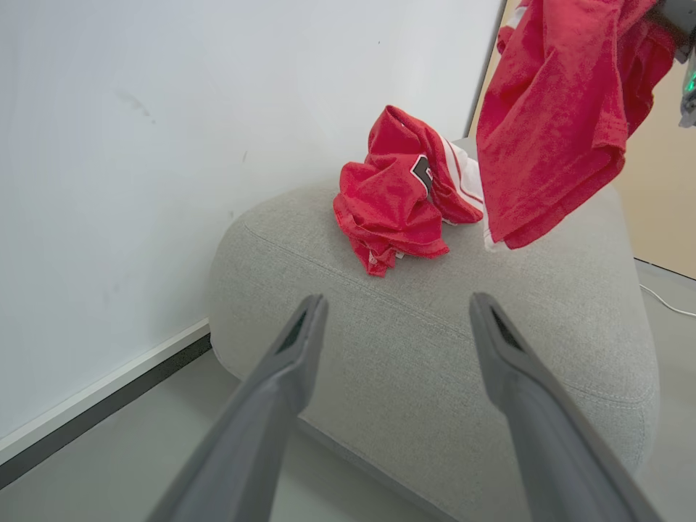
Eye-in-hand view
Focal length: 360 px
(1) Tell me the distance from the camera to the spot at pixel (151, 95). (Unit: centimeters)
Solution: 44.9cm or so.
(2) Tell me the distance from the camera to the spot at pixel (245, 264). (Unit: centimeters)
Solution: 44.7cm or so.
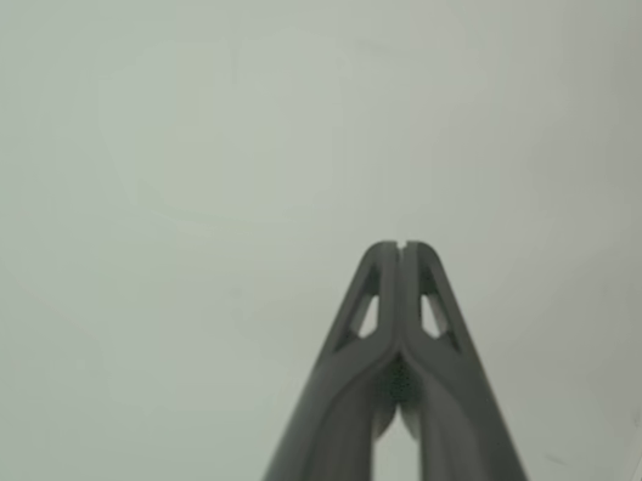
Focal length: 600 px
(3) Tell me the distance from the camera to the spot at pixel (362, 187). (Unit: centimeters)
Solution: 59.9cm or so.
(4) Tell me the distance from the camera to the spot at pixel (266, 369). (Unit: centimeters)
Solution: 71.8cm or so.
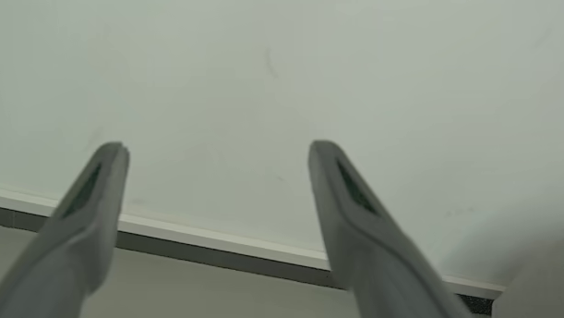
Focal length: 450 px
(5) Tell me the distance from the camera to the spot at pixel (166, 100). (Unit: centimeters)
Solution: 58.2cm or so.
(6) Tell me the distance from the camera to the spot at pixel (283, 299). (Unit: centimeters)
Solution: 76.3cm or so.
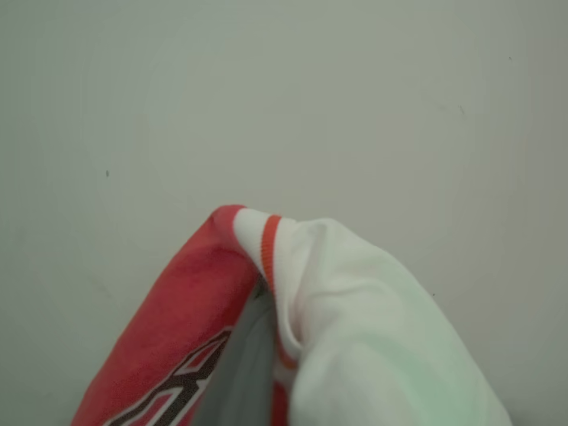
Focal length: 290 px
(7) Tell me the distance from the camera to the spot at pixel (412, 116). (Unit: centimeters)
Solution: 38.6cm or so.
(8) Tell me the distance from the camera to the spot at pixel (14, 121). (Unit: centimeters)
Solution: 34.0cm or so.
